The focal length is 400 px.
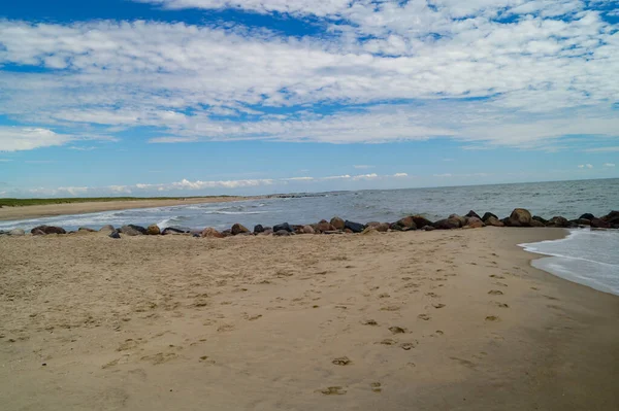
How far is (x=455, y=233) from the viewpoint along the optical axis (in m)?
15.0

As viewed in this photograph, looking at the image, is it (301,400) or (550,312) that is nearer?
(301,400)

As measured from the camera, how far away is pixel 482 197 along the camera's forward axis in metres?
49.0

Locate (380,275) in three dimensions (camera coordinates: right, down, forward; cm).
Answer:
(137, 136, 772)

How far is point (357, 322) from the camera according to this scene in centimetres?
518

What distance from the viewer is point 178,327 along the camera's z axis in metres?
5.38

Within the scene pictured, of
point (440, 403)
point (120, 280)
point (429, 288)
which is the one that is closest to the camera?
point (440, 403)

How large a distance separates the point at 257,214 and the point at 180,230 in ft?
46.5

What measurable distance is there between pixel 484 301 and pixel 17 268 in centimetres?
1026

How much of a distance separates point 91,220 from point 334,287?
93.2 ft

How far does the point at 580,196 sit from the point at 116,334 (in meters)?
42.1

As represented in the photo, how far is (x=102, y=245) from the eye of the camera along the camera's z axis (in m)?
13.7

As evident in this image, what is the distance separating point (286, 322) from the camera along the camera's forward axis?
535cm

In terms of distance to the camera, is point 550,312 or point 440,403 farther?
point 550,312

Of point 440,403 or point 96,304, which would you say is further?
point 96,304

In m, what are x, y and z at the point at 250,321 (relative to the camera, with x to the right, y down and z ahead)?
(-0.81, 1.60, 5.47)

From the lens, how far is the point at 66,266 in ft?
32.1

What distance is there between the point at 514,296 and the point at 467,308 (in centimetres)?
108

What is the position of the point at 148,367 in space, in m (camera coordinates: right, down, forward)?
(-1.66, 1.67, 4.12)

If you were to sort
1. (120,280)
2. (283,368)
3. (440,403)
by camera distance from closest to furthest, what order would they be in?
1. (440,403)
2. (283,368)
3. (120,280)

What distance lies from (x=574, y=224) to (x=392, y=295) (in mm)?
14739

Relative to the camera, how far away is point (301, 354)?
4305mm

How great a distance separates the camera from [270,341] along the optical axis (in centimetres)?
472
